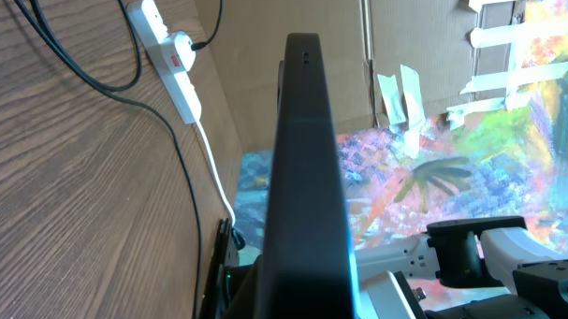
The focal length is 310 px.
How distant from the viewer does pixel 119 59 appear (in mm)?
378

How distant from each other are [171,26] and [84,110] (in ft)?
1.16

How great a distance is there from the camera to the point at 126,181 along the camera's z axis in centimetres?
34.2

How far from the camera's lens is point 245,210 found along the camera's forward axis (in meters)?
1.14

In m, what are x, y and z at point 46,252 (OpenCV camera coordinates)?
(-0.179, 0.070, 0.224)

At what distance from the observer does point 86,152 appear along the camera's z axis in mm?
287

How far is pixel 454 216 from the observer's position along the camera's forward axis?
1216 millimetres

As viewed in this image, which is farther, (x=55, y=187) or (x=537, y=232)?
(x=537, y=232)

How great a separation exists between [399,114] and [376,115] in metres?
0.07

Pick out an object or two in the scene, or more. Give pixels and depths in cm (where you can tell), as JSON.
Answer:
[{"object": "socket", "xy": [171, 58], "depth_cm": 45.5}, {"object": "phone", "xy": [301, 162]}]

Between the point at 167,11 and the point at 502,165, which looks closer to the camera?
the point at 167,11

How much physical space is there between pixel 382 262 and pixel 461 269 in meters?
0.11

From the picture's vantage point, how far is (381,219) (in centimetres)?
121.4

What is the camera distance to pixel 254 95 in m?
0.92

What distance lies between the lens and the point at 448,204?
3.893ft

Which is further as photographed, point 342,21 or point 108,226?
point 342,21

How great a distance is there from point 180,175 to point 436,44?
80.3cm

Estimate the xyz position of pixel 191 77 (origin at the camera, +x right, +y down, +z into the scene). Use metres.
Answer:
(-0.195, -0.173, 0.638)
